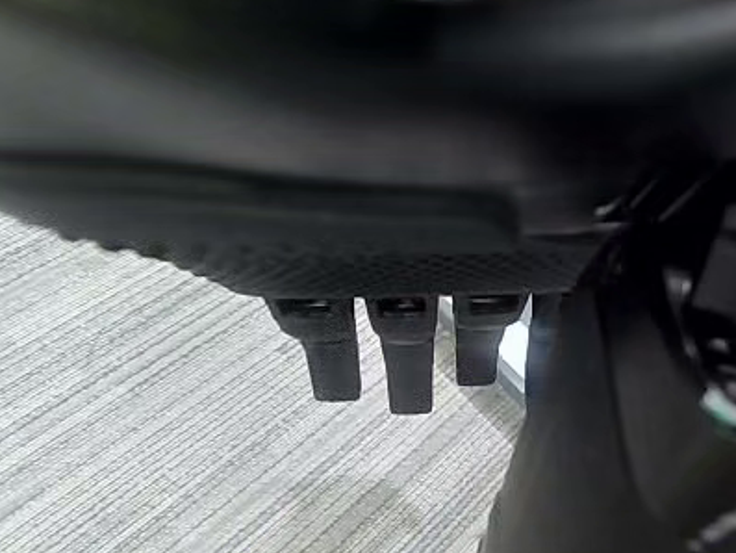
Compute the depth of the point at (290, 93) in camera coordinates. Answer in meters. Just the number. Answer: 0.056
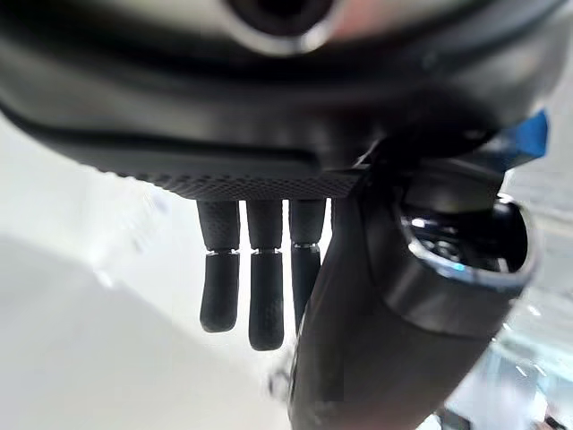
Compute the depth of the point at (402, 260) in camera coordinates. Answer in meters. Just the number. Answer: 0.053
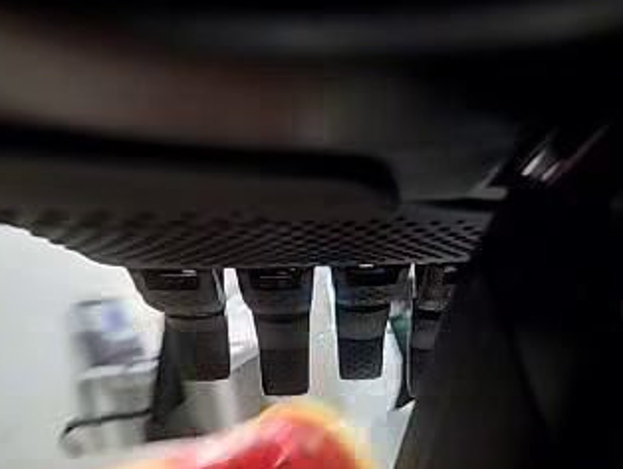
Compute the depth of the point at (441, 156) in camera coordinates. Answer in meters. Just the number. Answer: 0.056
